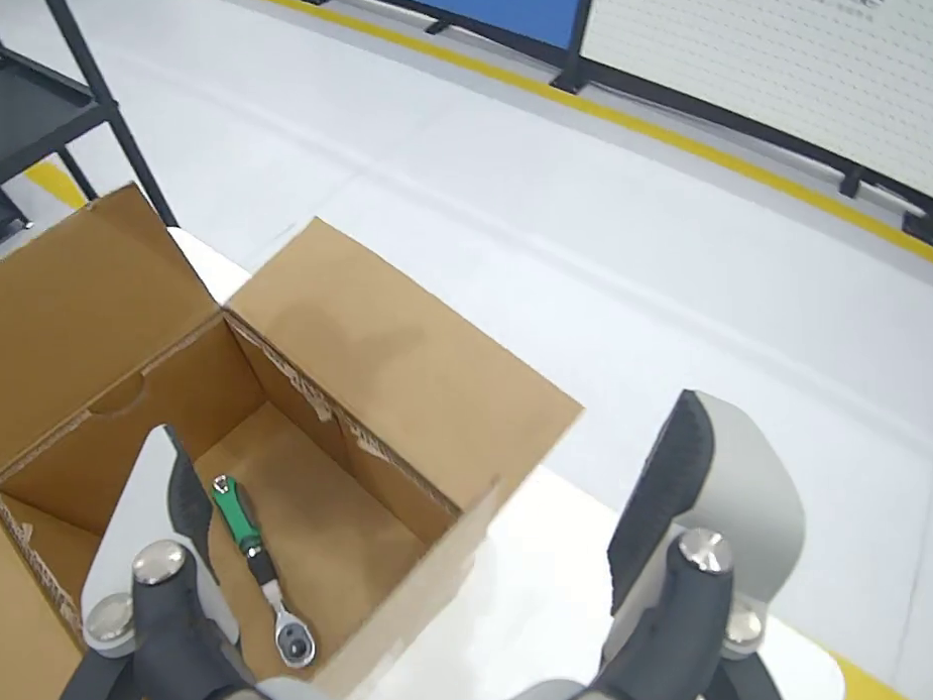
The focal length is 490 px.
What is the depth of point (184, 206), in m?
1.603
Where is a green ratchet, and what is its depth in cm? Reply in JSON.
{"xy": [294, 640], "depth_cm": 42.0}
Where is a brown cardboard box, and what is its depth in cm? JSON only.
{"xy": [374, 426], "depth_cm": 36.9}
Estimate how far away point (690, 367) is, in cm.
136.8
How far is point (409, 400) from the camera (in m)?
0.374
